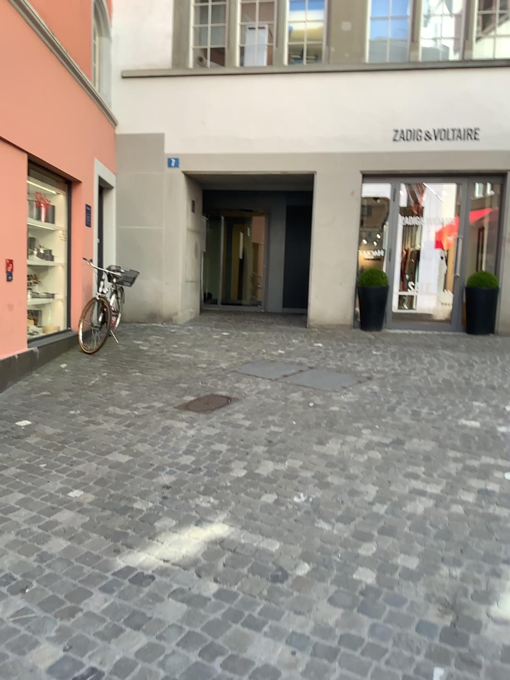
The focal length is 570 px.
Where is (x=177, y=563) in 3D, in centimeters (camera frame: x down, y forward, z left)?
(96, 242, 33)

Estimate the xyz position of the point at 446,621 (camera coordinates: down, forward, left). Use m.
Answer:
(1.04, 2.07, -0.70)

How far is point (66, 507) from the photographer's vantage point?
292 centimetres

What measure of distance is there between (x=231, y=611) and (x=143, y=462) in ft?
5.03

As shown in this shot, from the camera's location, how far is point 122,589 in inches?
88.3

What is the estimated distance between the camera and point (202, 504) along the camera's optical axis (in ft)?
9.69

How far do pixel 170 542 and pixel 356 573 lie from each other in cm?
84

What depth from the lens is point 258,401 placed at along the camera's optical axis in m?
4.78

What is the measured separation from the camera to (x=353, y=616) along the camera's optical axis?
2.10 m

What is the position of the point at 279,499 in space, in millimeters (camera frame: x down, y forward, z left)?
(861, 3021, -122)

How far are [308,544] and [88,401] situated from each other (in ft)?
9.05

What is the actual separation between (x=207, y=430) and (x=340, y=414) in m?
1.08

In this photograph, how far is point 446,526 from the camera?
108 inches

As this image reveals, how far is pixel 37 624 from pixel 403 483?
2012 mm

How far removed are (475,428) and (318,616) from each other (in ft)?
8.05

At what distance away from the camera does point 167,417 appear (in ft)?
14.3

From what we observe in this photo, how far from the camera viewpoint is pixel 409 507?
9.60 feet

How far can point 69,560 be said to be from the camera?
245cm
